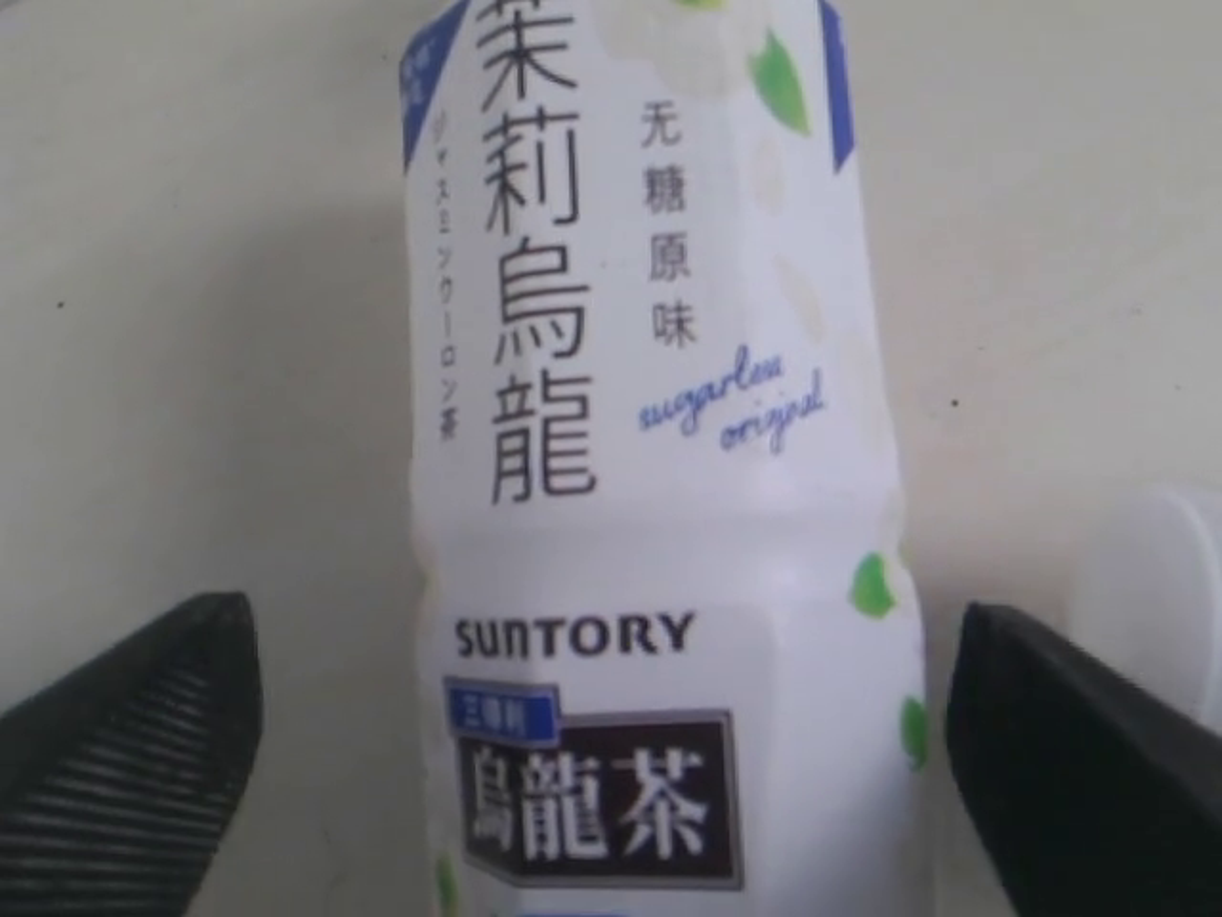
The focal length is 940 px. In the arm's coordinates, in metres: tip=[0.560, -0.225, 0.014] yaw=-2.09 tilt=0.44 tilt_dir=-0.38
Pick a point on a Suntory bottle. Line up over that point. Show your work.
Suntory bottle: at (650, 478)
Going straight down, the gripper lands at: (619, 666)
Offset right in the picture ≈ 0.004 m
Offset up in the picture ≈ 0.023 m
Picture right, in the arm's axes = (cos(yaw), sin(yaw)) = (cos(-2.09), sin(-2.09)) = (-0.496, -0.868)
Picture up, in the arm's axes = (-sin(yaw), cos(yaw)) = (0.868, -0.496)
Move = offset right × picture right + offset up × picture up = 0.004 × (-0.496, -0.868) + 0.023 × (0.868, -0.496) = (0.018, -0.015) m
Target = tip + move = (0.560, -0.225) + (0.018, -0.015) = (0.578, -0.240) m
Length of the move = √(0.018² + (-0.015)²) = 0.023 m
Lined up to begin with (within 0.02 m)? 0.023 ≥ 0.02, so no
